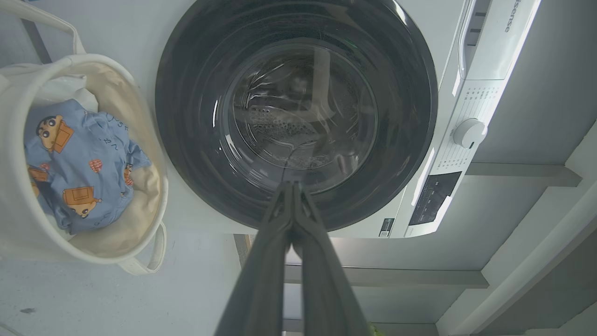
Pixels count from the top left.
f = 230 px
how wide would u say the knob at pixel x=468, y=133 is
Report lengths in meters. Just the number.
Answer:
0.059
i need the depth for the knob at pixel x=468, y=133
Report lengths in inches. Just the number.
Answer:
16.3
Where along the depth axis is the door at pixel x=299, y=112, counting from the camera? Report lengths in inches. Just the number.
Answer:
18.3
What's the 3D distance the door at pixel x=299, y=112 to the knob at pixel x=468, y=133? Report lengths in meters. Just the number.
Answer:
0.316
